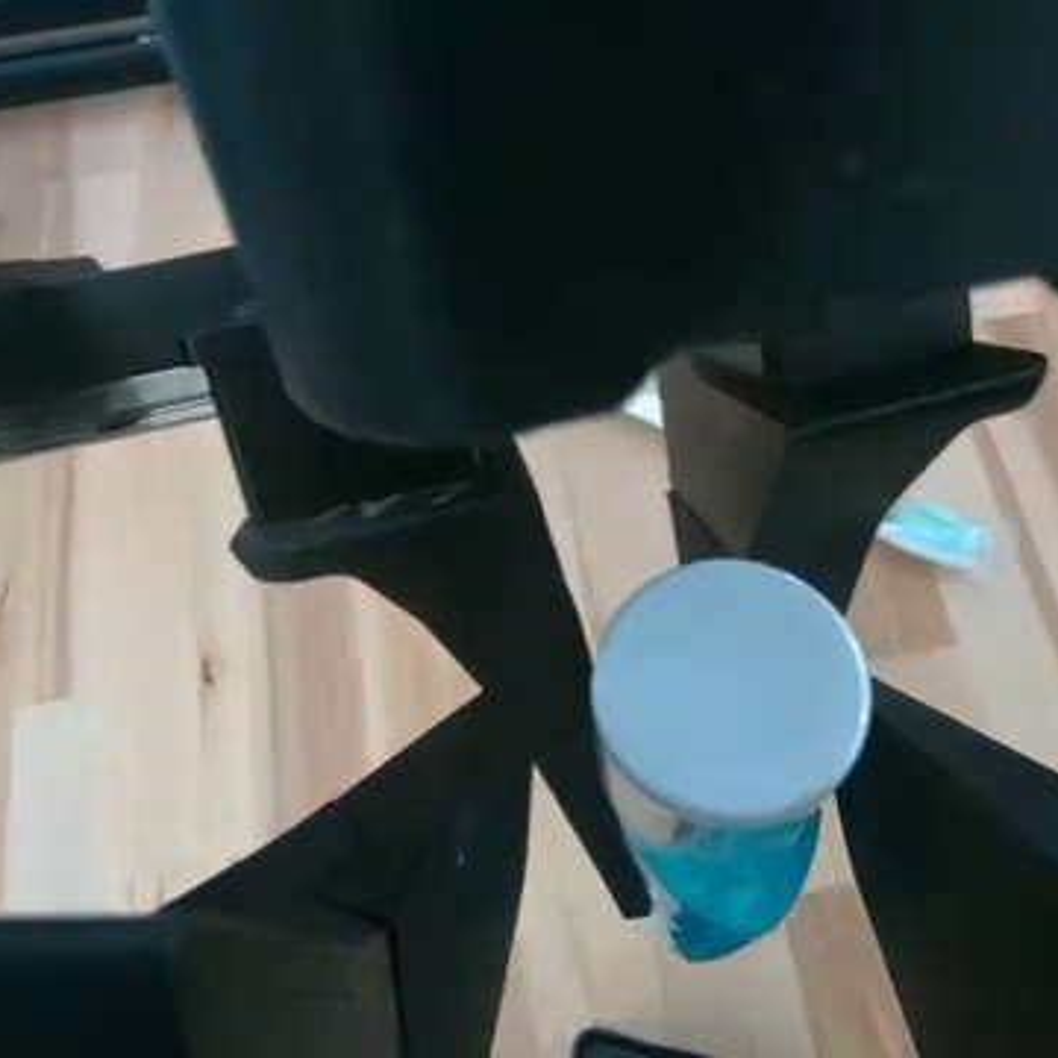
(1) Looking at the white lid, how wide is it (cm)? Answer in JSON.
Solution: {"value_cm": 2.2}
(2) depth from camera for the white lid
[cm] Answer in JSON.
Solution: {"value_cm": 7.9}
